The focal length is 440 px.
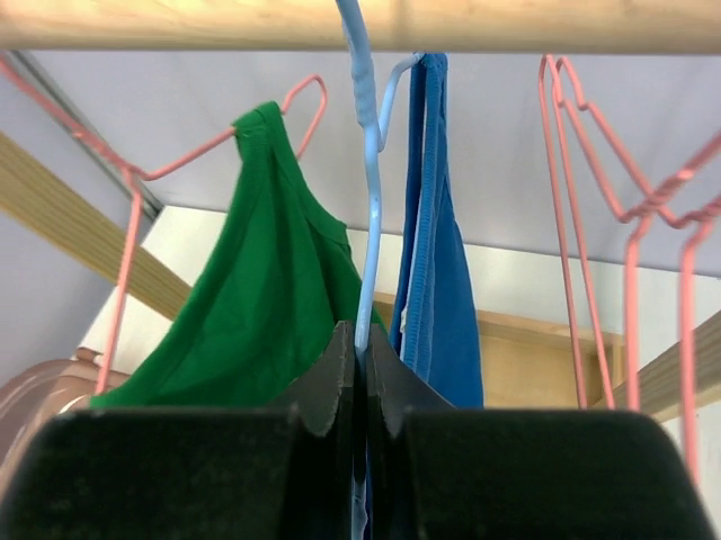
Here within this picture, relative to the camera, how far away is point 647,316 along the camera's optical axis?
62.7 cm

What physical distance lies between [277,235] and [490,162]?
1.104ft

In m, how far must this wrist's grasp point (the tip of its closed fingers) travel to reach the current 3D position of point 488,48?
0.095

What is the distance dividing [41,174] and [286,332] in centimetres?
23.8

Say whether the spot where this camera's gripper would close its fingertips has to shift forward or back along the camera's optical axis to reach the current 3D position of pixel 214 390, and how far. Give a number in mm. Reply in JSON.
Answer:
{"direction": "forward", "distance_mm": 165}

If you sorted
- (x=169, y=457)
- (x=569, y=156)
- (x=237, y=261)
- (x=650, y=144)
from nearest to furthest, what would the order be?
(x=169, y=457), (x=237, y=261), (x=650, y=144), (x=569, y=156)

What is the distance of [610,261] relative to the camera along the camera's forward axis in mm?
679

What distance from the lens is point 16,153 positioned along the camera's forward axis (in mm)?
332

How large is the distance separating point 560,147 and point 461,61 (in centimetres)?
15.8

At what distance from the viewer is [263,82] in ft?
1.825

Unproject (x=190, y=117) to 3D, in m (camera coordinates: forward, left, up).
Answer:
(0.653, 0.259, 0.235)

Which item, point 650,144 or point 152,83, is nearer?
point 650,144

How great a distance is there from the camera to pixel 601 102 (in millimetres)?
454

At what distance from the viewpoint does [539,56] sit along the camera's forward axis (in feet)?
1.414

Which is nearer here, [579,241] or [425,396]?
[425,396]

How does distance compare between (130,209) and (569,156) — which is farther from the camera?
(130,209)

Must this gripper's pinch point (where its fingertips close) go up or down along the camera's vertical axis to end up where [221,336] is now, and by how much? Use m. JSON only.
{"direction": "down", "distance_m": 0.025}

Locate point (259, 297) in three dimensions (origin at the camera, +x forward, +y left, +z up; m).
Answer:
(0.343, 0.082, -0.018)

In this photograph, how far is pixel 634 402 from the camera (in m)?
0.387

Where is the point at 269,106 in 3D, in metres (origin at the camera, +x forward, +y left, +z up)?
(0.328, 0.071, 0.126)

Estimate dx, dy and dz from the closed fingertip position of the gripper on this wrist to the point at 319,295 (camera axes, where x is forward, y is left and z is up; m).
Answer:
(0.285, 0.043, -0.001)

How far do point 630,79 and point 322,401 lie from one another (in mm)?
485

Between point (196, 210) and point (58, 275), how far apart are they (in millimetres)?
266

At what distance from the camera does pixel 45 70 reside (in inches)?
25.54

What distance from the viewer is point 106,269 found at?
43.3cm

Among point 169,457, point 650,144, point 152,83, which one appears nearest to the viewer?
point 169,457

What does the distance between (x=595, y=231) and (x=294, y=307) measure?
18.22 inches
